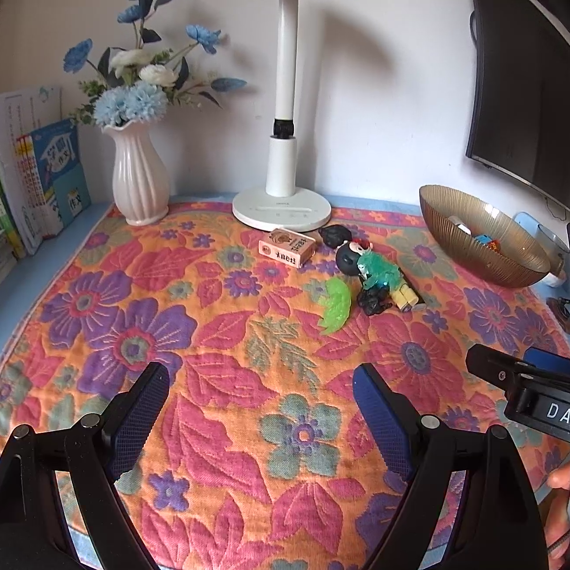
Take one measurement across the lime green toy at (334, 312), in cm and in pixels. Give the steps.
True size ≈ 5.0 cm
Endpoints: (332, 333), (338, 278)
Apparent size = sqrt((338 - 332)^2 + (333 - 278)^2) = 55 px
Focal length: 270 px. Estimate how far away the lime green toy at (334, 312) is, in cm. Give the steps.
Depth = focal length * true size / apparent size = 270 * 5.0 / 55 = 24.5 cm
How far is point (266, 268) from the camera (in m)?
0.30
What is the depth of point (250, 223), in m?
0.37
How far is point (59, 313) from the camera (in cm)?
23.2
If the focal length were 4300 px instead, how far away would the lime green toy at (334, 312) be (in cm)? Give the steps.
Depth = focal length * true size / apparent size = 4300 * 5.0 / 55 = 390.9 cm
